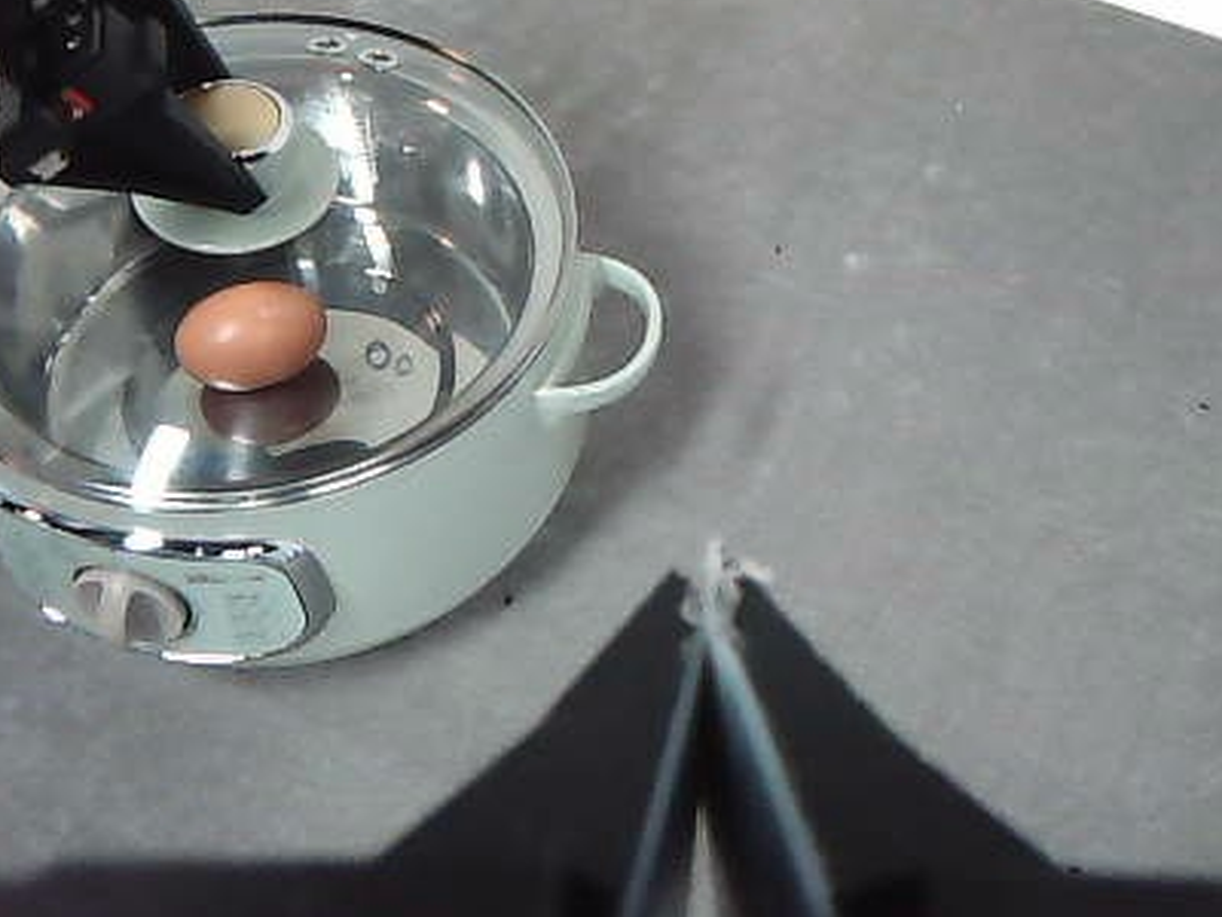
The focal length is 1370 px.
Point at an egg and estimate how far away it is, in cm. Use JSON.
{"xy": [252, 334], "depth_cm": 54.9}
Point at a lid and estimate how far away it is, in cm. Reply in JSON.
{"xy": [47, 304], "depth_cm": 54.4}
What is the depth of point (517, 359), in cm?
49.3
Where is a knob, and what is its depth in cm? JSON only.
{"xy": [123, 603], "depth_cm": 45.9}
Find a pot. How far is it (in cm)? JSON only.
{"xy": [307, 518], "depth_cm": 45.4}
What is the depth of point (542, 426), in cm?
51.0
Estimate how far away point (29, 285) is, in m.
0.532
